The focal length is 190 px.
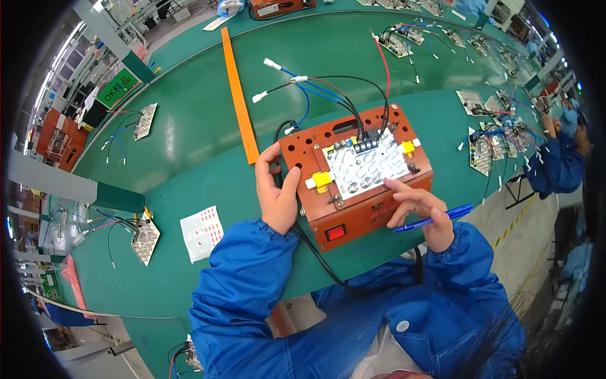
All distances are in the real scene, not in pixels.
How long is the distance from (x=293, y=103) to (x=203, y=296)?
0.448m

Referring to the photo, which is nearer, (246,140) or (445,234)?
(445,234)

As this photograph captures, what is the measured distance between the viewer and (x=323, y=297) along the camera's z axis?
51.9 cm

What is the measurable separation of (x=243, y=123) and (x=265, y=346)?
44.3 centimetres

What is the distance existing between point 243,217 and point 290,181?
0.499 ft

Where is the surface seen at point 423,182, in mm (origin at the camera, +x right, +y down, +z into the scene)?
(226, -21, 317)

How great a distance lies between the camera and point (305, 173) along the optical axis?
0.311m

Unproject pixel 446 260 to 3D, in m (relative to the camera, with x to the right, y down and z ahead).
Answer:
(0.238, 0.112, 0.247)

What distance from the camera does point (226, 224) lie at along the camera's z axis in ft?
1.256

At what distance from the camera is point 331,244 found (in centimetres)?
34.3

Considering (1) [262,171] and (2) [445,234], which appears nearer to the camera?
(2) [445,234]

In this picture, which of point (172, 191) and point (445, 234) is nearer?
point (445, 234)

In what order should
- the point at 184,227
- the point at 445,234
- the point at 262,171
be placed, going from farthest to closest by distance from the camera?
the point at 184,227
the point at 262,171
the point at 445,234

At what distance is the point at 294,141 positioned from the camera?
325mm

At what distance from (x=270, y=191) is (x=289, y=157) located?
66 millimetres

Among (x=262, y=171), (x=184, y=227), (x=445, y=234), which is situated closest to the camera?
(x=445, y=234)

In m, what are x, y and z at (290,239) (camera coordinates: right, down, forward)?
(-0.023, 0.076, 0.319)

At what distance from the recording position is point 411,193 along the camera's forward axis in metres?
0.255

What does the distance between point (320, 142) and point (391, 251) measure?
26.3cm

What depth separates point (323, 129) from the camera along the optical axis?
33.0 cm

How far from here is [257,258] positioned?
0.951 feet

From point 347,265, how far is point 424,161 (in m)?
0.250

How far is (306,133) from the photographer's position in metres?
0.328
